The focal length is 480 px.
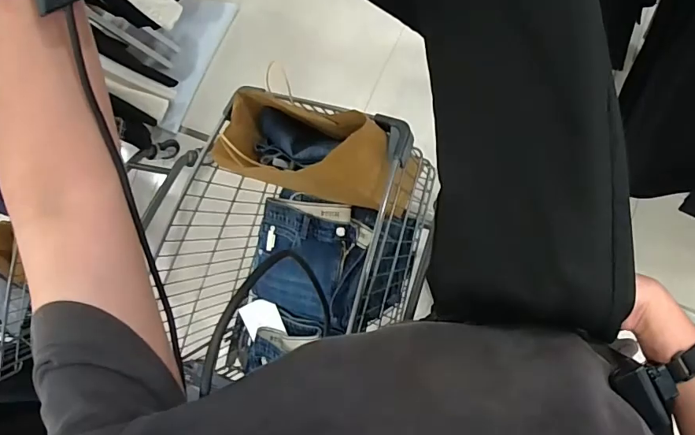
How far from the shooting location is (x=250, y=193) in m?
1.090

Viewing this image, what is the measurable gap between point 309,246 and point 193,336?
1.098 feet

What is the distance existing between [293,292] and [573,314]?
0.691m

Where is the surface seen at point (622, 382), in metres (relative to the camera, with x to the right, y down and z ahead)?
(0.223, 0.138, 0.336)

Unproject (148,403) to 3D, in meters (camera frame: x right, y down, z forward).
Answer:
(-0.095, 0.080, 0.196)

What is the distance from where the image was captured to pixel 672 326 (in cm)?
34.3

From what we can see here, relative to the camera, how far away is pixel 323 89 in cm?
186.1

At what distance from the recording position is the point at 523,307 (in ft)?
1.243

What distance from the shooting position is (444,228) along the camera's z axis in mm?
427

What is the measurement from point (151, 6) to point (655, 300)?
1746 mm

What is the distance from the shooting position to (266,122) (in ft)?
2.899

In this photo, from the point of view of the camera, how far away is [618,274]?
0.333 m

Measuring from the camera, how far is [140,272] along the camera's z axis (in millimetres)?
265

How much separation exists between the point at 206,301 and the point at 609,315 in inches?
34.00

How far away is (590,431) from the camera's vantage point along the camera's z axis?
0.820 feet

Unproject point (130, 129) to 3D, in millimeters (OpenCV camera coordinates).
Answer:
(-862, -341, 1729)
